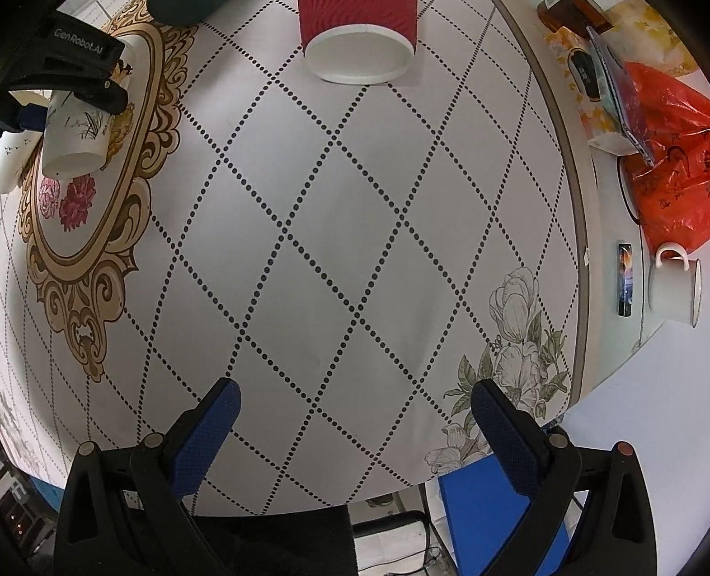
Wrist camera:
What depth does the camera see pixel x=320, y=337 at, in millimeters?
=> I'd estimate 158 millimeters.
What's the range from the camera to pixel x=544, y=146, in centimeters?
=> The camera is 17.2 centimeters from pixel x=544, y=146.
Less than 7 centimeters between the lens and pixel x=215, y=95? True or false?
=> False
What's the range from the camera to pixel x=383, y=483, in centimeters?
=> The camera is 17.3 centimeters from pixel x=383, y=483.
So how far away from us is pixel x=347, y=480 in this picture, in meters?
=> About 0.169 meters from the camera.
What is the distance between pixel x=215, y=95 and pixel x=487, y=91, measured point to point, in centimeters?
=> Somewhere around 19.7 centimeters.
